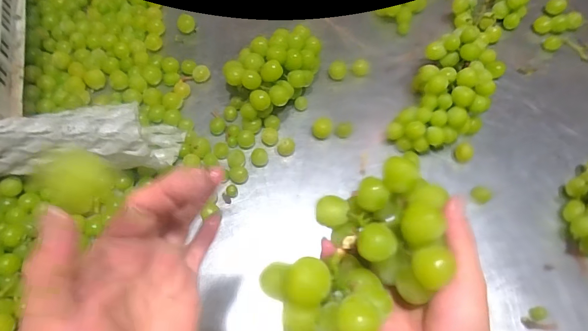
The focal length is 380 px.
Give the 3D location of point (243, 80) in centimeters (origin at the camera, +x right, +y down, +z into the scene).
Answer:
(-6.7, -11.3, 50.4)

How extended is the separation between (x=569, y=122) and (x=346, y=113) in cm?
32.3

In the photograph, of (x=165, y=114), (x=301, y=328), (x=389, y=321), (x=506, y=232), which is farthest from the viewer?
(x=165, y=114)

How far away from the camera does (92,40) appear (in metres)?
0.602

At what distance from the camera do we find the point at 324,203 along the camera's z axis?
0.884ft

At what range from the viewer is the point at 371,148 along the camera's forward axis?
54.0 cm

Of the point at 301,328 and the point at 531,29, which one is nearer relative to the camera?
the point at 301,328

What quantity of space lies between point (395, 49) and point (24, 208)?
0.598m

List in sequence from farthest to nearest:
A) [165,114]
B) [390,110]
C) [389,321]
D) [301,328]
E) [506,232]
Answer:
[390,110] > [165,114] > [506,232] > [389,321] > [301,328]

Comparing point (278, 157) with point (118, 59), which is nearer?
point (278, 157)

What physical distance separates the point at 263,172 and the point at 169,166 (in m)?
0.125

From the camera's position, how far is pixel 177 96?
21.79 inches

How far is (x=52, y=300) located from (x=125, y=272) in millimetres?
40

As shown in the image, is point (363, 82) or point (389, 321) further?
point (363, 82)

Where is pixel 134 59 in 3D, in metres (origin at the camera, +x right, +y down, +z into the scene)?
(-0.249, -0.165, 0.589)

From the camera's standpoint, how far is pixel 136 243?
0.669ft

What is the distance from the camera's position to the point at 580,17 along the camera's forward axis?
2.045 feet

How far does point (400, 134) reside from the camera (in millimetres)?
549

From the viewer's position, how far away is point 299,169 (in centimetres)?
52.8

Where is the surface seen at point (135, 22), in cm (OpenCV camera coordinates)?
(-26.1, -23.5, 62.0)

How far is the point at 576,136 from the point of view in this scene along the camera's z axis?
53.5 cm

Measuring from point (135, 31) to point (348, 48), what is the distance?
35.4 cm

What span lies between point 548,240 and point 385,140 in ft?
0.799
